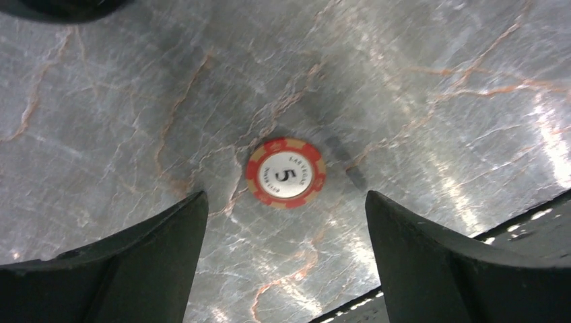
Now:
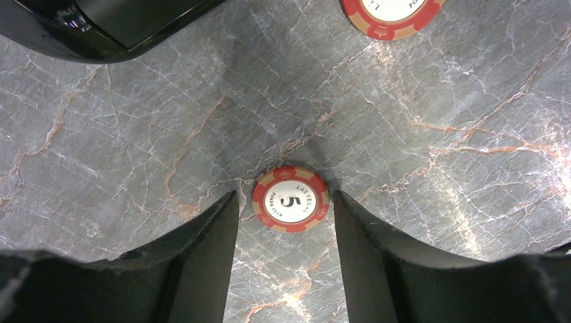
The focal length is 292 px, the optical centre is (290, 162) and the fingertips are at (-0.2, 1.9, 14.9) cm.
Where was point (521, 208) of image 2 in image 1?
[525, 153]
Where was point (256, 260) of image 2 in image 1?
[258, 235]
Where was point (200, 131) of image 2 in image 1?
[186, 97]
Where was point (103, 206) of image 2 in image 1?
[91, 190]
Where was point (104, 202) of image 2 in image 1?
[92, 187]
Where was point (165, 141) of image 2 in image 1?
[150, 112]
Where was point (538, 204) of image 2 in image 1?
[542, 147]
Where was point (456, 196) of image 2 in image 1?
[458, 146]
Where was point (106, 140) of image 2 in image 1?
[86, 117]
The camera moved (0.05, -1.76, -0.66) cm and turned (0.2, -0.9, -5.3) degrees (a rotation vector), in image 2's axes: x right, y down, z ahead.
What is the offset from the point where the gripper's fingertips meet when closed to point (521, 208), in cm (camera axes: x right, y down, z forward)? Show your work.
Same point in image 1: (525, 153)
Lens distortion: small
Corrected for the turn = (525, 153) rotated by (-0.2, 0.9, 5.3) degrees = (532, 176)
Parallax in y = 176 − 208 = -32 px
Pixels from centre = 176 − 162 = 14 px
Depth = (focal length × move down − pixels from centre × move ahead) ÷ parallax = (292 × (-1.76) − 14 × (-0.66)) ÷ (-32) = (-513.92 − (-9.24)) ÷ (-32) = -504.68 ÷ (-32) = 15.8 cm
Right of the camera ≈ 12.7 cm
Down from the camera ≈ 2.5 cm
From the fingertips = (right, down, depth) − fingertips = (12.7, 2.5, 15.8) − (-0.2, 1.9, 14.9) = (12.9, 0.6, 0.9) cm
Between the fingers? no
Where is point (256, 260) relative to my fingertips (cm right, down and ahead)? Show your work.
Same point in image 1: (258, 235)
Lens distortion: small
Corrected for the turn = (258, 235) rotated by (-0.2, 0.9, 5.3) degrees = (256, 233)
Parallax in y = 233 − 260 = -27 px
Pixels from centre = 233 − 162 = 71 px
Depth = (focal length × move down − pixels from centre × move ahead) ÷ parallax = (292 × (-1.76) − 71 × (-0.66)) ÷ (-27) = (-513.92 − (-46.86)) ÷ (-27) = -467.06 ÷ (-27) = 17.3 cm
Right of the camera = (x − centre x) × depth ÷ focal length = (256 − 290) × 17.3 ÷ 292 = -2.0 cm
Down from the camera = (y − centre y) × depth ÷ focal length = (260 − 162) × 17.3 ÷ 292 = 5.8 cm
From the fingertips = (right, down, depth) − fingertips = (-2.0, 5.8, 17.3) − (-0.2, 1.9, 14.9) = (-1.8, 3.9, 2.4) cm
Between the fingers? no
